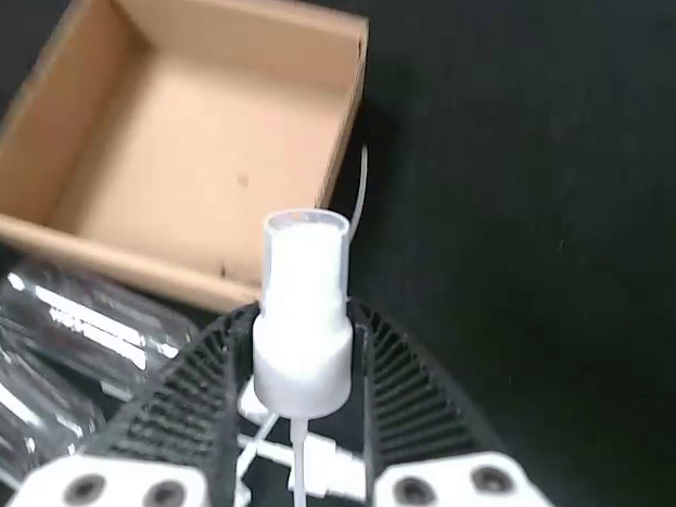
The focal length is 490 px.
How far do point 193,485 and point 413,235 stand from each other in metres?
0.205

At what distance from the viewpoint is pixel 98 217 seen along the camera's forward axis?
0.270m

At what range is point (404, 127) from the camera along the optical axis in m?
0.287

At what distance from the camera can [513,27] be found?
0.307 meters

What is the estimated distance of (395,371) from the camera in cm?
10.6

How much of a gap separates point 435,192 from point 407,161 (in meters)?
0.025

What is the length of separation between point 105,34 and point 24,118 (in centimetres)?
7.1

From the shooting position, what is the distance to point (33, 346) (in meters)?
0.224

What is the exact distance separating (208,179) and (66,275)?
0.088 m

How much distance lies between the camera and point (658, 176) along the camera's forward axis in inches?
10.83

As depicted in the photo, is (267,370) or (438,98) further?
(438,98)

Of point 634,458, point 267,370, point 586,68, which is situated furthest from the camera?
point 586,68

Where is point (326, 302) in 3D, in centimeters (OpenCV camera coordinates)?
(-0.3, 1.1, 11.4)

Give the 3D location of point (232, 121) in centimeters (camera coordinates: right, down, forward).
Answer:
(-6.2, -7.8, 28.7)

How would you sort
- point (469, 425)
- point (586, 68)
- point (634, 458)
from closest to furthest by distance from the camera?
point (469, 425), point (634, 458), point (586, 68)

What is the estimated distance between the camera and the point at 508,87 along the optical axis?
0.294 meters

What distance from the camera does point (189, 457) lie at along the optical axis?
0.275 ft

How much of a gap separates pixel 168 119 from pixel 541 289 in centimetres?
22.9

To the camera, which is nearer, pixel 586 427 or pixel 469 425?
pixel 469 425

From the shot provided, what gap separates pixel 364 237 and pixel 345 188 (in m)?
0.031

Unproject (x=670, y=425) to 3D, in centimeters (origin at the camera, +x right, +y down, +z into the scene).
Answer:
(15.6, 8.1, 23.5)

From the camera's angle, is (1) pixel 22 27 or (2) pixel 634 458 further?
(1) pixel 22 27

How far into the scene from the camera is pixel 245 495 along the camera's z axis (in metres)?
0.224
